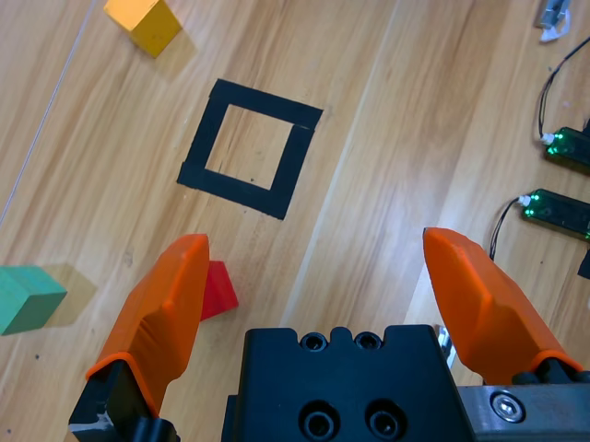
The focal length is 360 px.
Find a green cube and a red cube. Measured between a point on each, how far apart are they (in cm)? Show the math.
Green cube: pixel (28, 296), depth ≈ 28.4 cm
Red cube: pixel (219, 290), depth ≈ 27.6 cm
Gap in the image plane ≈ 15.4 cm
Depth gap = 28.4 − 27.6 = 0.8 cm
Distance = √(gap in the image plane² + depth gap²) = √(15.4² + 0.8²) = 15.4 cm
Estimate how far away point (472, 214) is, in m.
0.287
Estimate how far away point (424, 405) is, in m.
0.065
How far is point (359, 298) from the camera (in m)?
0.291
